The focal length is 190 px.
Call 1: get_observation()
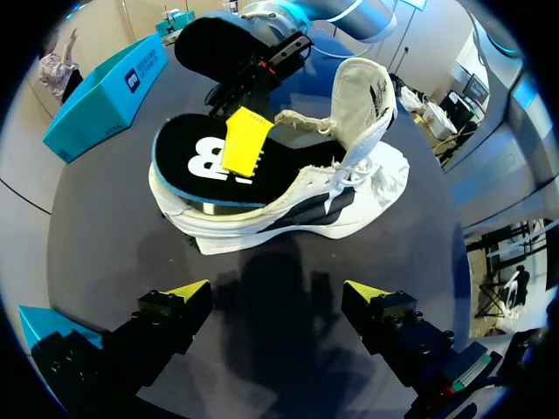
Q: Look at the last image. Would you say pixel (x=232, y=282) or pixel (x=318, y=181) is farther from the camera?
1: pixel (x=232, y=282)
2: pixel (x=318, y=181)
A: 1
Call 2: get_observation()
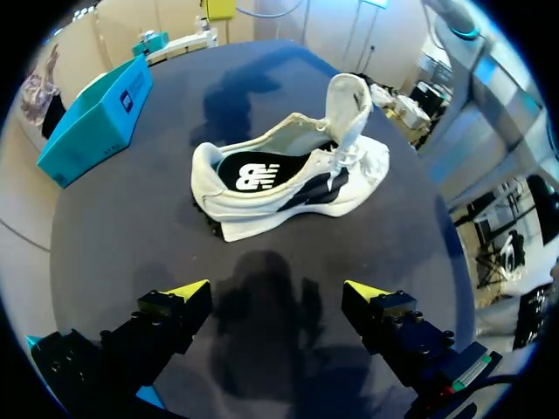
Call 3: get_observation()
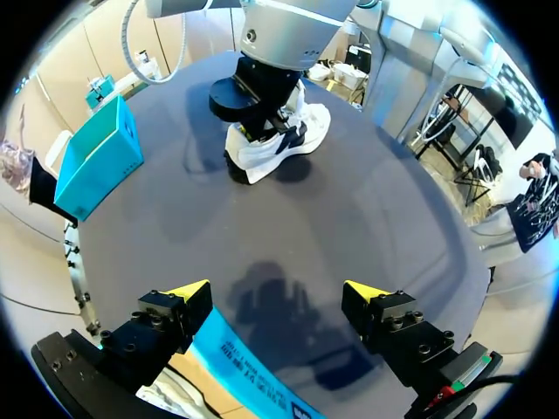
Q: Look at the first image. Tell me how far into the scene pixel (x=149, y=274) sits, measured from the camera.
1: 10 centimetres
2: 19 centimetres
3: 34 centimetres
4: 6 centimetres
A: 2
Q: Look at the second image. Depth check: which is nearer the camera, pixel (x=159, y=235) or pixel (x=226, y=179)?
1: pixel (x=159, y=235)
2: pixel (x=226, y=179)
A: 2
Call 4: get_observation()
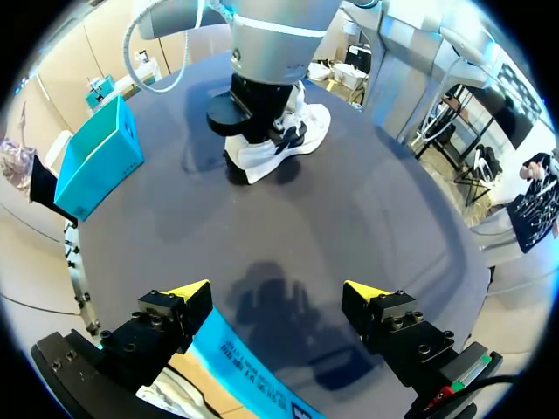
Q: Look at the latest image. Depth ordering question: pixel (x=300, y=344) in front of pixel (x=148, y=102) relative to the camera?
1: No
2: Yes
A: 2
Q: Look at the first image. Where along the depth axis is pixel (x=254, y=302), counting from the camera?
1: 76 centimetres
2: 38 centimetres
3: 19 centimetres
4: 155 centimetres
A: 3
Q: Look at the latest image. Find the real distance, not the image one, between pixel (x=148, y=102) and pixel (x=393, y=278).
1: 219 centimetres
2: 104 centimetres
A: 2
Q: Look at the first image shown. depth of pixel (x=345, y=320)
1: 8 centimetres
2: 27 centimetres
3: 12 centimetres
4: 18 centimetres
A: 4
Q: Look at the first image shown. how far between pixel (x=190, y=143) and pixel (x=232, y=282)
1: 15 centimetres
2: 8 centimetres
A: 1
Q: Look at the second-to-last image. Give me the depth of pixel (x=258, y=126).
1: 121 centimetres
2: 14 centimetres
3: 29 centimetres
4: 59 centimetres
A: 3
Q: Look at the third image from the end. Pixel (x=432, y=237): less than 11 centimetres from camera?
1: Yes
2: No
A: 2
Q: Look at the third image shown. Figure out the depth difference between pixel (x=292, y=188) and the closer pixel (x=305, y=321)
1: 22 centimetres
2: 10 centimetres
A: 2
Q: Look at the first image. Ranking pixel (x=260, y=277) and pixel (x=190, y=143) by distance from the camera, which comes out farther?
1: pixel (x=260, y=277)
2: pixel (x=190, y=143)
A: 1
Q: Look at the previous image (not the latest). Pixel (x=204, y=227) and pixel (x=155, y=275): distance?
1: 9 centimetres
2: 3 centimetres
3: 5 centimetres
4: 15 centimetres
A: 4
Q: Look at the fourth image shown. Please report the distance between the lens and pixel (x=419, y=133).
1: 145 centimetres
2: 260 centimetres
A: 1
